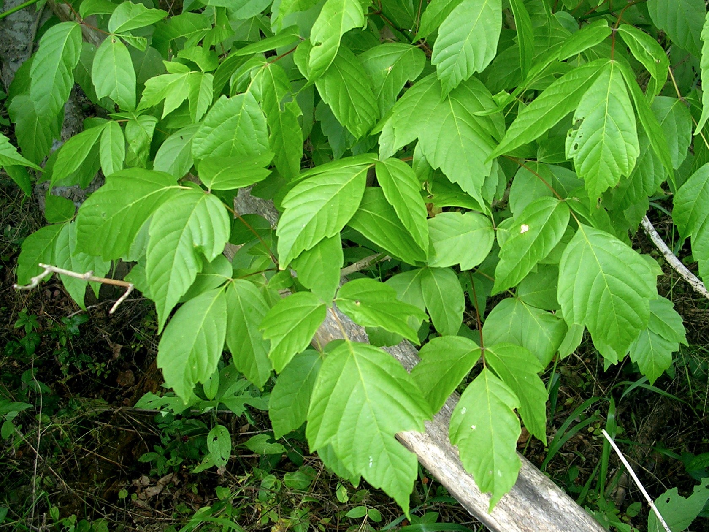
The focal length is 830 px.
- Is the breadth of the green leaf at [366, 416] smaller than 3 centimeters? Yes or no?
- No.
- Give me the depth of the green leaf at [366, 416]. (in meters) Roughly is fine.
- The camera is 0.48 meters from the green leaf at [366, 416].
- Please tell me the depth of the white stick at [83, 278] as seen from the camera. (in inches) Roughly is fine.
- It's about 21 inches away.
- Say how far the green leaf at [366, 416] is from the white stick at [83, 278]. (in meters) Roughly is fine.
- Around 0.21 meters, point to point.
